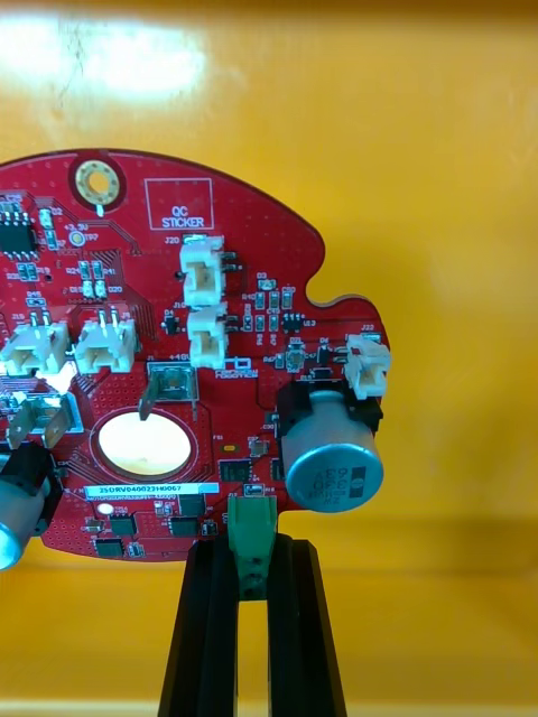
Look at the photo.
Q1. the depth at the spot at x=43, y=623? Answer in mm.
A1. I'd estimate 225mm.

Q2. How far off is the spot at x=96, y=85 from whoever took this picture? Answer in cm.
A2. Maybe 14.9cm.

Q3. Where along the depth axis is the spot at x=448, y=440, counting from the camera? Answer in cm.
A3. It's roughly 21.0cm from the lens.

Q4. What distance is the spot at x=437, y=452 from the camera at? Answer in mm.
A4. Maybe 212mm.

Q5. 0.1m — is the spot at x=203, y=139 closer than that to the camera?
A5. nope

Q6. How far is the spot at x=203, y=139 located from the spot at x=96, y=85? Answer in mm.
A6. Just about 39mm.

